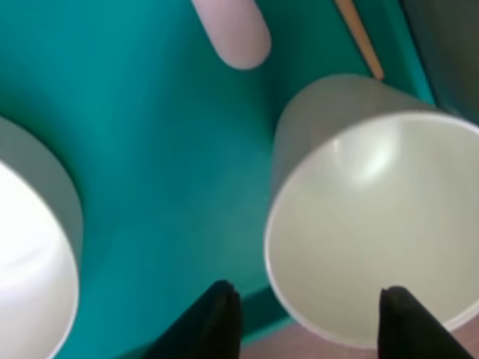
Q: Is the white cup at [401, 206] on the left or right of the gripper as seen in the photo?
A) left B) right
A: B) right
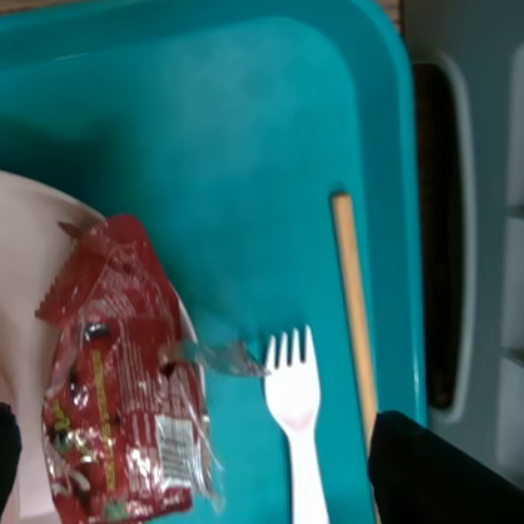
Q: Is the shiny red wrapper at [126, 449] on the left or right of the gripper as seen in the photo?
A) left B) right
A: A) left
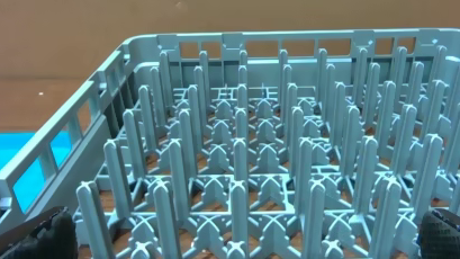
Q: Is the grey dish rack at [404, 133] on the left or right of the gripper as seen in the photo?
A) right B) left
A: A) right
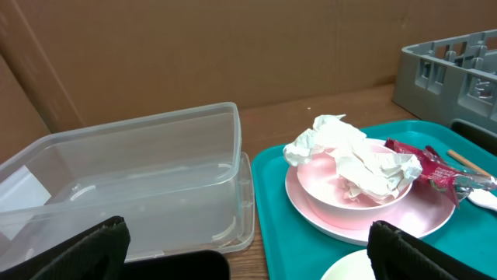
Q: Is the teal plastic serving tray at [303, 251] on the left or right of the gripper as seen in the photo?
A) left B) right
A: B) right
